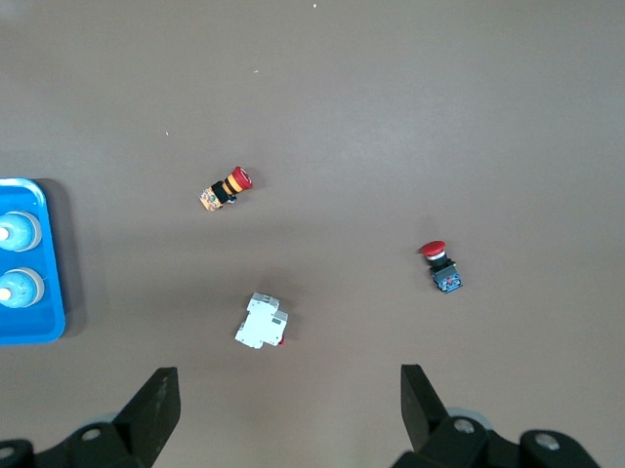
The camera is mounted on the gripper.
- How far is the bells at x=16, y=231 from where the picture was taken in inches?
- About 22.2 in
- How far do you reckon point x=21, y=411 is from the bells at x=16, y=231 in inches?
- About 13.1 in
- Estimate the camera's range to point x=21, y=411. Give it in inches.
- About 25.7 in
